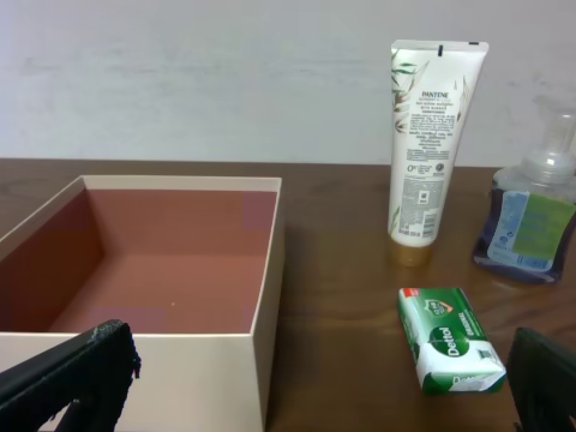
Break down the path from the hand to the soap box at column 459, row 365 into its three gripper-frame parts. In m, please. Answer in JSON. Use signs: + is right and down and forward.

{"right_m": 0.096, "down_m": 0.131, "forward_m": 0.125}

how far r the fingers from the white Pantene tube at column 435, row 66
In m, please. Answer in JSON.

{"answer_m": 0.287}

